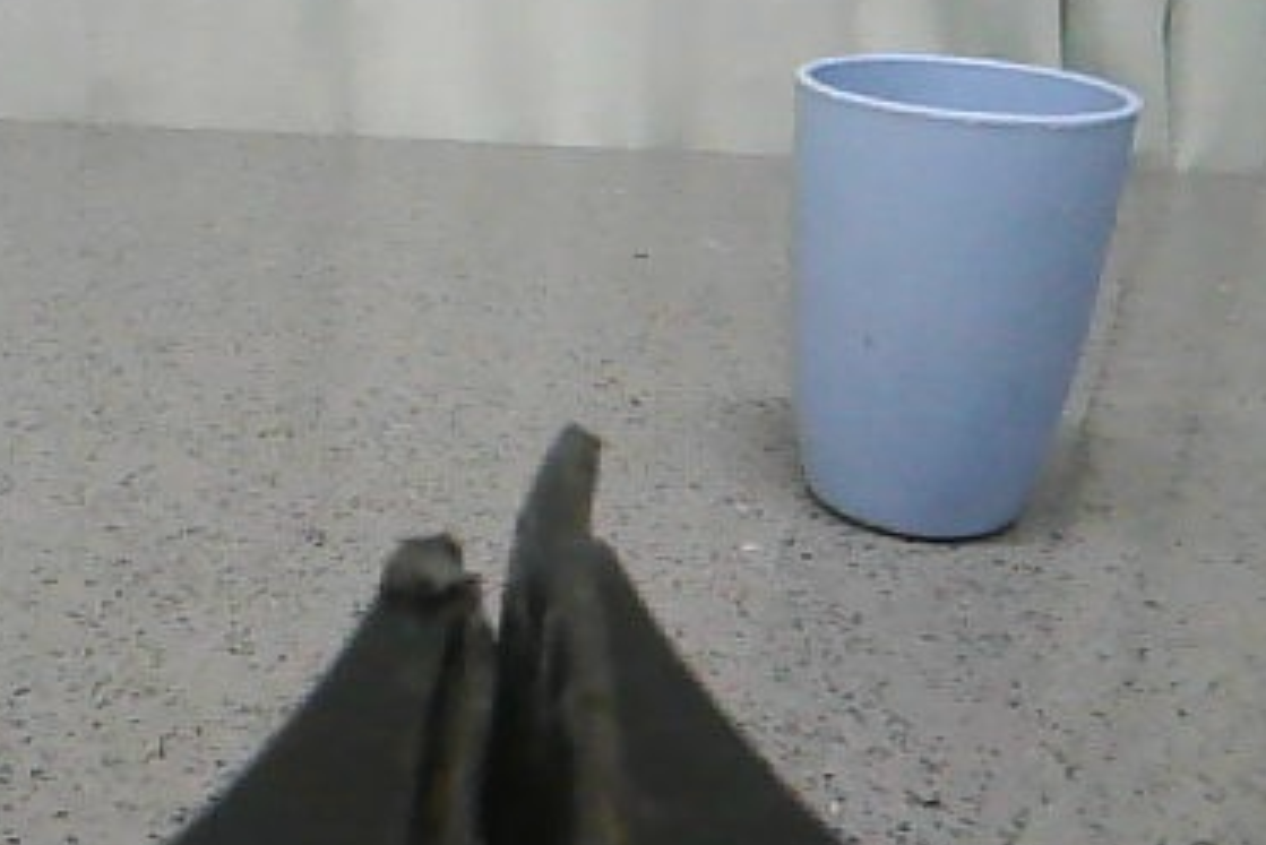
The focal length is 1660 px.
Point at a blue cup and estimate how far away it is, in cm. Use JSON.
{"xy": [955, 290], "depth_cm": 37.1}
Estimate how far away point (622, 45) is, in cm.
79.2
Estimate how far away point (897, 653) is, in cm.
34.9
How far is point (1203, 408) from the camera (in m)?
0.500
